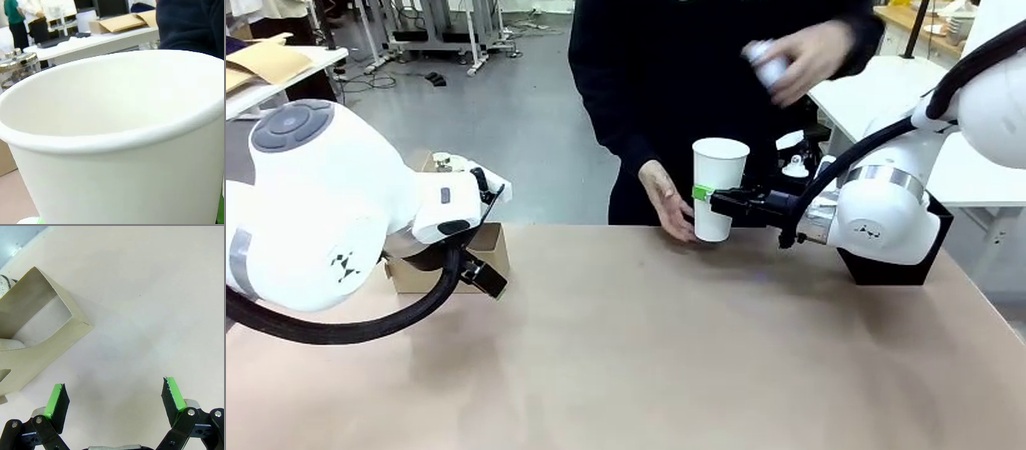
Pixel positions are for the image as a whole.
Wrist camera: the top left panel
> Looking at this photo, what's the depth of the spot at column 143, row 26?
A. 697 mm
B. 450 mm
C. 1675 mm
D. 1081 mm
C.
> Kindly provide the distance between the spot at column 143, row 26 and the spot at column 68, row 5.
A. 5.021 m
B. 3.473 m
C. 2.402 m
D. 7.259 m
B.
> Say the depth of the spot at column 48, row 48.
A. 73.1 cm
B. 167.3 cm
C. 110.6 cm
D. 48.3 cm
B.
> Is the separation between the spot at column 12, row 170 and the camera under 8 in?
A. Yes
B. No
B.
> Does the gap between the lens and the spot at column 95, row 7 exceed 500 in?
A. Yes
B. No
B.
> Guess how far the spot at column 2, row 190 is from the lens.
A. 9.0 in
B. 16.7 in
B.
